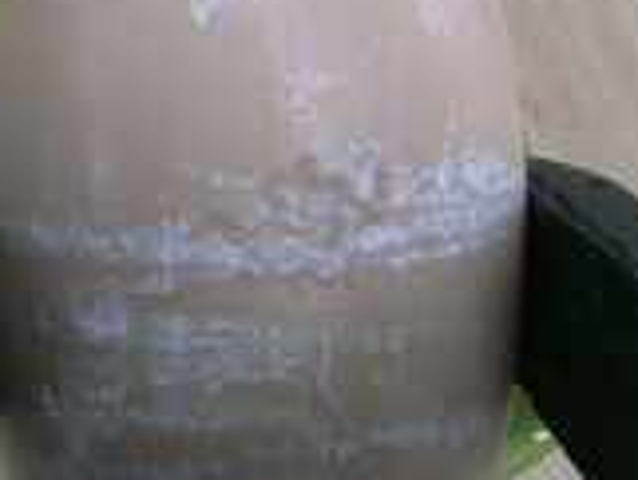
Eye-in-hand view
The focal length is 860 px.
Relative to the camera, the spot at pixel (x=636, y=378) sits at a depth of 79 mm.
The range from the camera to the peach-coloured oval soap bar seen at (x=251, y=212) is 74 mm.
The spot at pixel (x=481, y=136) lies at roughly 83 mm from the camera.
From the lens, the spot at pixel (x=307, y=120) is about 74 mm away.
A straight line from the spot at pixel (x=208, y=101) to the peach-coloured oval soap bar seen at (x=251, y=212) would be 10 mm long.
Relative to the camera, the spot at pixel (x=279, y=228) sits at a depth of 75 mm.
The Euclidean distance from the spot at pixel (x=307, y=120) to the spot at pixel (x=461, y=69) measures 17 mm.
